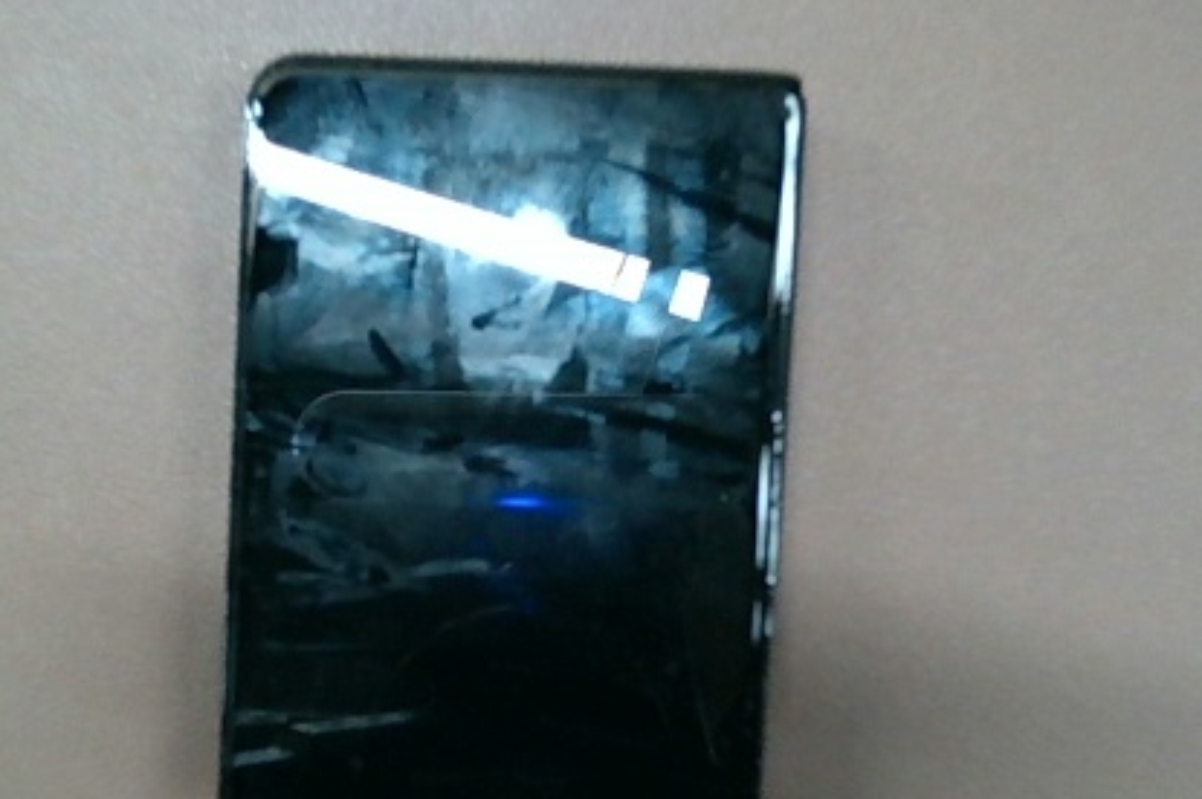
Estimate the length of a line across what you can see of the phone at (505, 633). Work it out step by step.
Physical size ≈ 6.4 cm
Endpoints: (230, 623), (765, 644)
Apparent size = √((765 − 230)² + (644 − 623)²) = 535 px
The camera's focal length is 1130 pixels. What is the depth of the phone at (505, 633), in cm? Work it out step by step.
Depth = focal length × physical size / apparent size = 1130 × 6.4 / 535 = 13.5 cm
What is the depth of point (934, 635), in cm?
15.3
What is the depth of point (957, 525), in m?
0.151
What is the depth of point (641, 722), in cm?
13.3
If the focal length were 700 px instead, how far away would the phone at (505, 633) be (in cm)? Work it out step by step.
Depth = focal length × physical size / apparent size = 700 × 6.4 / 535 = 8.4 cm
